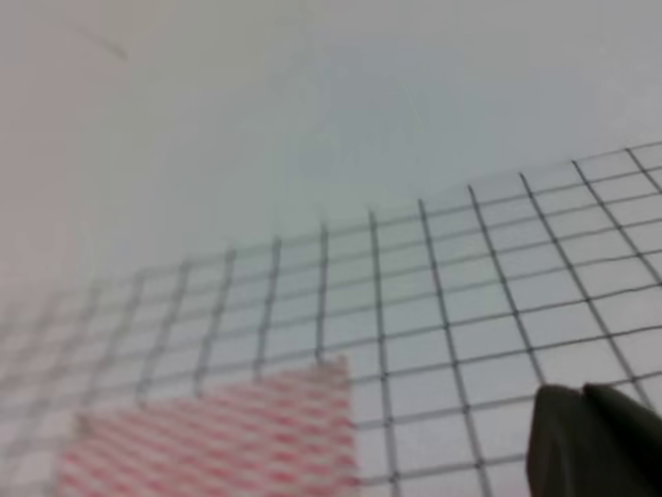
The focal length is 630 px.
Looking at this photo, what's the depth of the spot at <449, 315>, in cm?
Around 44.7 cm.
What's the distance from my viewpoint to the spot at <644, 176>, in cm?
Its depth is about 55.7 cm.
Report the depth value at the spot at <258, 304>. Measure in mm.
Its depth is about 504 mm.
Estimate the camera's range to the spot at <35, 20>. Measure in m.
It's about 0.528 m away.
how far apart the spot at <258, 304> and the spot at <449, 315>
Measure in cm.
Around 15.3 cm.
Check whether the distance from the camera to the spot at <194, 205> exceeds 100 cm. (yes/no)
No.
